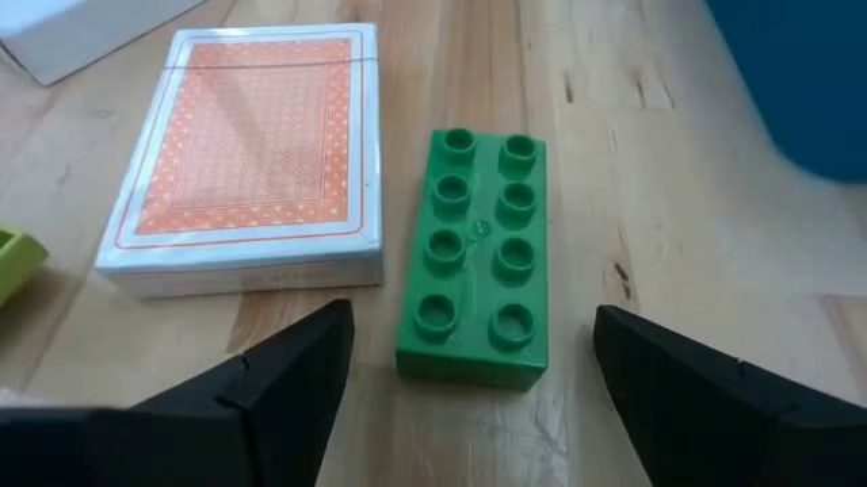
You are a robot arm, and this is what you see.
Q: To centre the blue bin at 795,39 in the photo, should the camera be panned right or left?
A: right
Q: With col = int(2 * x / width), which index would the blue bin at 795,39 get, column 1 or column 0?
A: column 1
